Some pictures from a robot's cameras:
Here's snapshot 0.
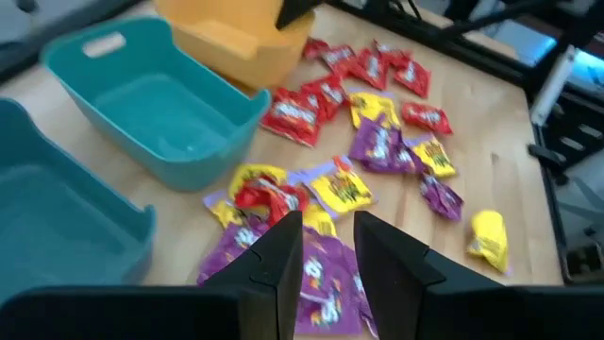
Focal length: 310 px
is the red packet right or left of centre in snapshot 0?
Right.
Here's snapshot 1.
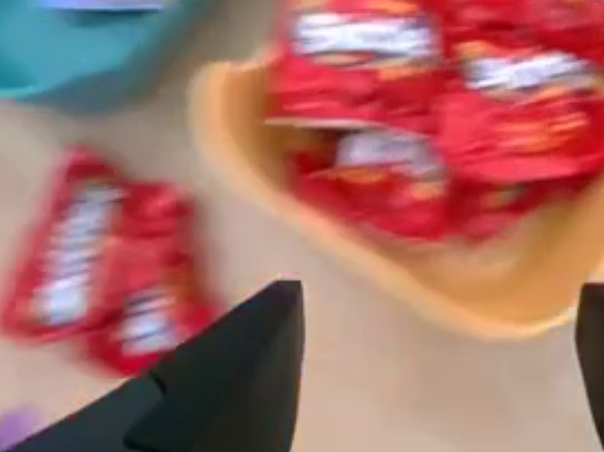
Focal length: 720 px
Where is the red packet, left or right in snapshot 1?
Left.
